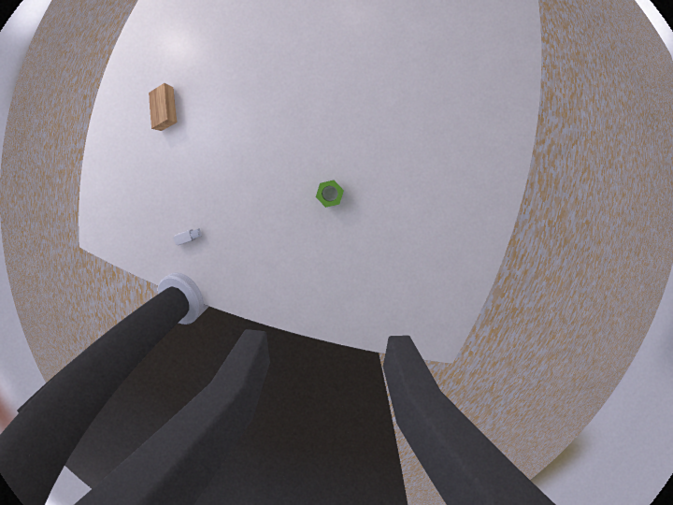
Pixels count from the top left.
**How far back from the lens is the block @ (162, 107)? Answer in a sentence.**
I'd estimate 267 mm.

**How far back from the lens is the plug @ (187, 237)? Answer in a sentence.**
I'd estimate 332 mm.

**How far back from the lens is pixel (343, 225)? Answer in a sentence.**
I'd estimate 338 mm.

**How far back from the lens is the nut @ (321, 197)? Answer in a sentence.**
I'd estimate 312 mm.

**How far back from the lens is pixel (323, 286)? Answer in a sentence.**
I'd estimate 361 mm.

**How far back from the lens is pixel (605, 267)? Answer in a sentence.**
I'd estimate 1090 mm.

